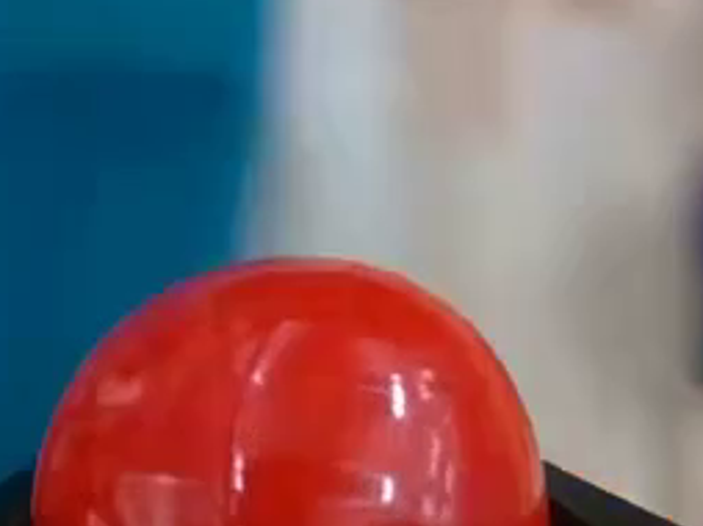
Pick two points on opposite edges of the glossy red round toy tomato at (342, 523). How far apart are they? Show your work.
Actual span: about 5.1 cm
Opposite edges: (34, 523), (546, 523)
Span in the image = 546 - 34 = 512 px
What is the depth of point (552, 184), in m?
0.287
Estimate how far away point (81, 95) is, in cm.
31.8
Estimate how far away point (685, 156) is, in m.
0.283
